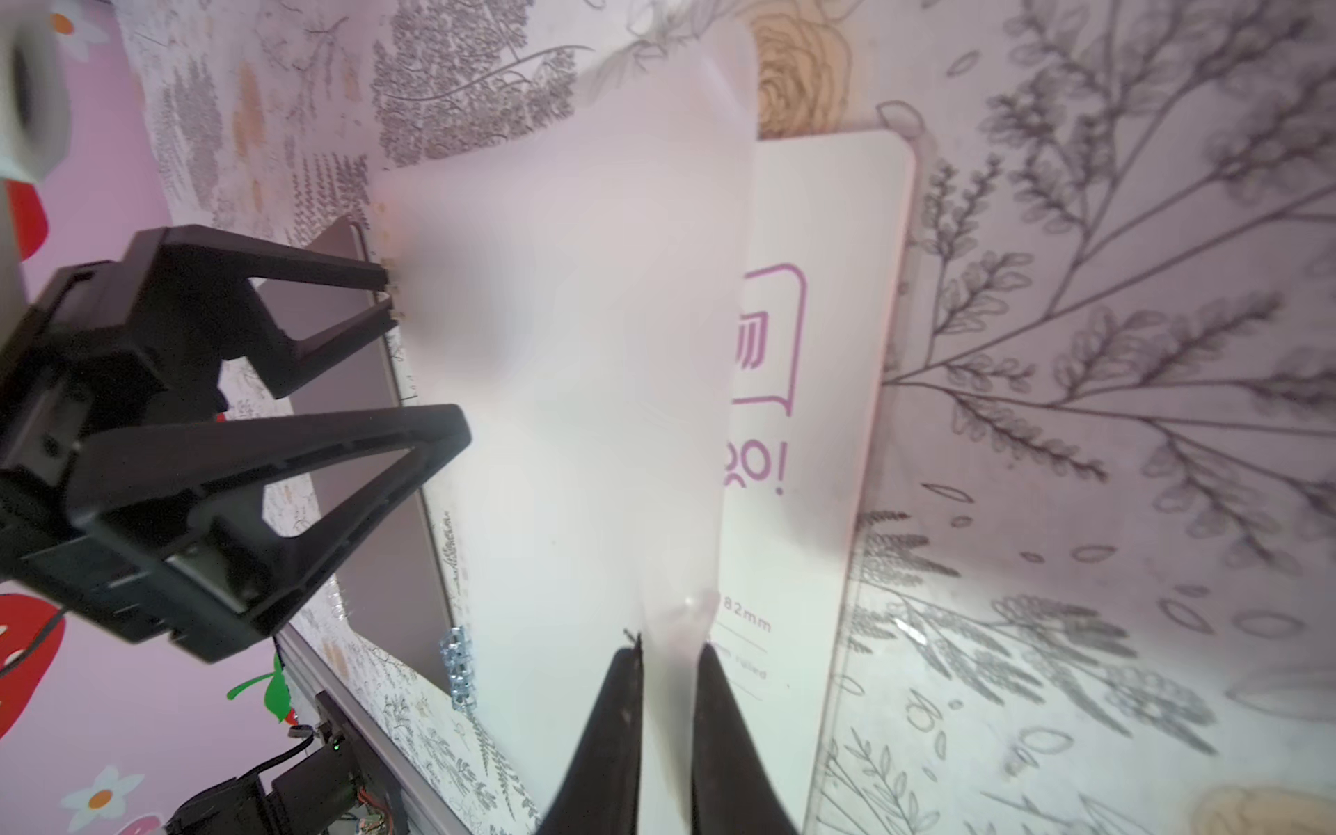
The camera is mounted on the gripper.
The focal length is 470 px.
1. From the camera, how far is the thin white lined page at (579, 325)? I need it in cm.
Approximately 15 cm.
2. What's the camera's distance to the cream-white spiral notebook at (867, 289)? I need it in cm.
Approximately 10 cm.
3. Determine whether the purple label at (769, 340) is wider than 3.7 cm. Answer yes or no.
No.
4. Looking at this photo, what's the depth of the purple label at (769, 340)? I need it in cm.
Approximately 12 cm.
